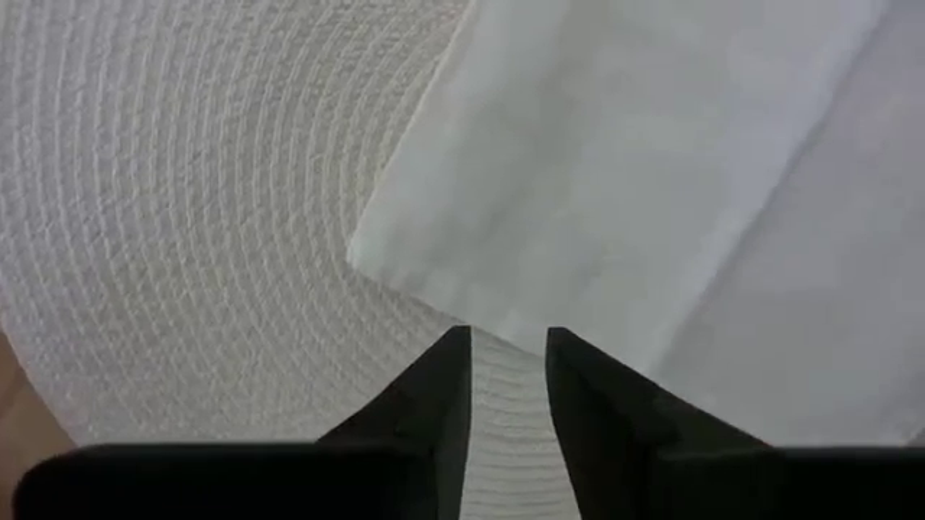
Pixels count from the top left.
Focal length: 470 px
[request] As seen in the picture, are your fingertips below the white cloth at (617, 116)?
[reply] Yes.
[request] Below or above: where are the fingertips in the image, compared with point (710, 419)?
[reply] In the image, the fingertips are above point (710, 419).
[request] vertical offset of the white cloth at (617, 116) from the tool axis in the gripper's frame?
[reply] 1.9 inches up.
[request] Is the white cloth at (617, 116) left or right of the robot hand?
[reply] The answer is right.
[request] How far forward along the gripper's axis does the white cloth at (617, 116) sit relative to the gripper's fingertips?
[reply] About 2.7 inches along the axis.
